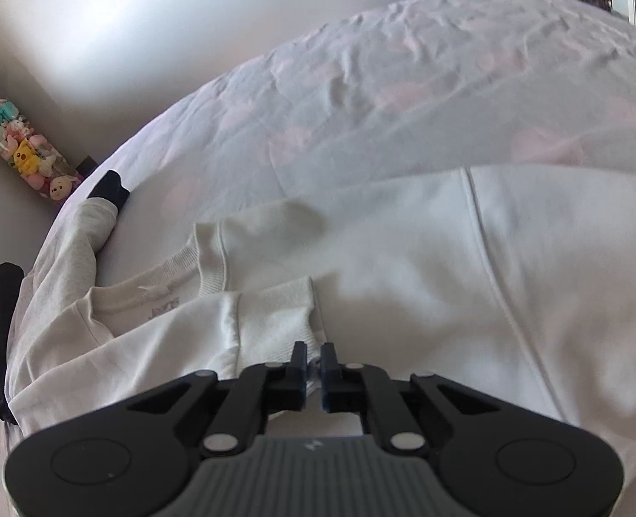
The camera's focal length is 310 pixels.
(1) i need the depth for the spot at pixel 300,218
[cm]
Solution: 24.9 centimeters
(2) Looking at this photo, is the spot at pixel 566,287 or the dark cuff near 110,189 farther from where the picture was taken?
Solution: the dark cuff near 110,189
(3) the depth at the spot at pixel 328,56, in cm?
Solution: 50.3 centimeters
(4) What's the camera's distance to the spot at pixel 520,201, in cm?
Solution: 18.4 centimeters
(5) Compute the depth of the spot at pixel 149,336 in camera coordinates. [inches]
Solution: 8.4 inches
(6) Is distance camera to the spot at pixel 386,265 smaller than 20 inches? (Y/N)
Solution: Y
